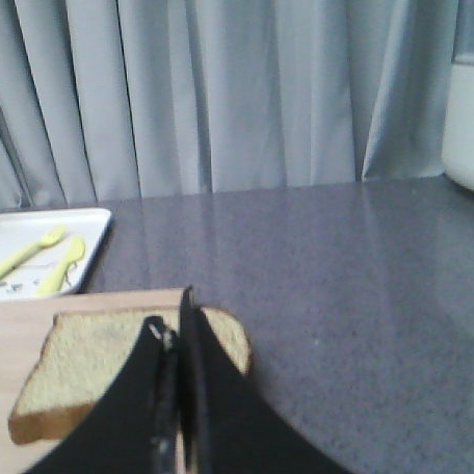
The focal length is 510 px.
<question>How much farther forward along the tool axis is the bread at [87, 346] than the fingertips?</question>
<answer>19.7 centimeters.</answer>
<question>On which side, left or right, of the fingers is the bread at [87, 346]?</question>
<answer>Left.</answer>
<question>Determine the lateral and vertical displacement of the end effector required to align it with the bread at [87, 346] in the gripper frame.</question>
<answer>Left: 5.8 centimeters, down: 13.7 centimeters.</answer>
